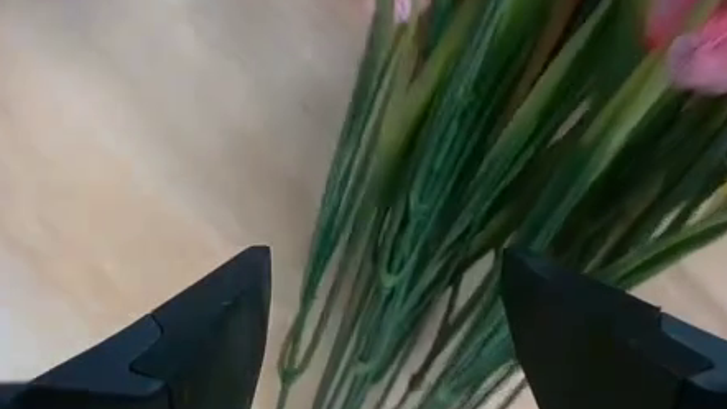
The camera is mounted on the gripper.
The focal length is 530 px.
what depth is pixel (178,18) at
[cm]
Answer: 14.7 cm from the camera.
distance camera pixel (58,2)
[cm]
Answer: 14.7 cm or so.
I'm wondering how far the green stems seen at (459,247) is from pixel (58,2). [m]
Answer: Just about 0.132 m.
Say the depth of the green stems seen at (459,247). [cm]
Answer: Roughly 14.5 cm.
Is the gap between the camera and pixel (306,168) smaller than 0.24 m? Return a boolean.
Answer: true
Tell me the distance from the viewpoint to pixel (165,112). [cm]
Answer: 15.2 cm or so.
